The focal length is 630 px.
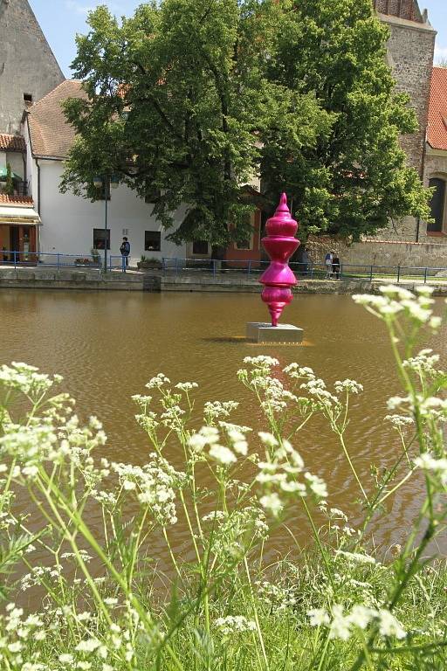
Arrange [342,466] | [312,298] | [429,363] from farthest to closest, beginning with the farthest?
[312,298]
[342,466]
[429,363]

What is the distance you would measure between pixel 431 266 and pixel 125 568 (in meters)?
45.5

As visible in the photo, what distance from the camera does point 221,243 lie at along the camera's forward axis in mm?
31812

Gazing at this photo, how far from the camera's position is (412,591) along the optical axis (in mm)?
3455

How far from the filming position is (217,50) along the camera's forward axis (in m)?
29.0

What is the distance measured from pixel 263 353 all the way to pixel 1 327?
21.3 ft

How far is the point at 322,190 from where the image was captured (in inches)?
1233

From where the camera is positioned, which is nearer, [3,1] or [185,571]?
[185,571]

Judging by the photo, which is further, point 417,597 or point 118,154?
point 118,154

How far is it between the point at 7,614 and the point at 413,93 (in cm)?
4777

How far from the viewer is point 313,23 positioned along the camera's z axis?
32.8m

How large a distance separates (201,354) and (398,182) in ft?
81.1

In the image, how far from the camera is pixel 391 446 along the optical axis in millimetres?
7039

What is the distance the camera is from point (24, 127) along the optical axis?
140 feet

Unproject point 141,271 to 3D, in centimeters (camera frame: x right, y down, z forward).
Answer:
(-440, -346, 3412)

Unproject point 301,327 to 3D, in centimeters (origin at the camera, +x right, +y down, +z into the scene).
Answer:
(213, -23, 1728)

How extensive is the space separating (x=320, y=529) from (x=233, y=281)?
24727 mm

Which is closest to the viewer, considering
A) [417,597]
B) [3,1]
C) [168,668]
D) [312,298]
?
[168,668]

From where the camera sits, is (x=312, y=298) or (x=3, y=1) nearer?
(x=312, y=298)

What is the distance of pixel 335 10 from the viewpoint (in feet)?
108

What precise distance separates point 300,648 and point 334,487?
3.48 metres

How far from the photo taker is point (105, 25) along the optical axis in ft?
97.7

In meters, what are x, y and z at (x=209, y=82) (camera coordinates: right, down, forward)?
(-0.69, -12.17, 30.47)
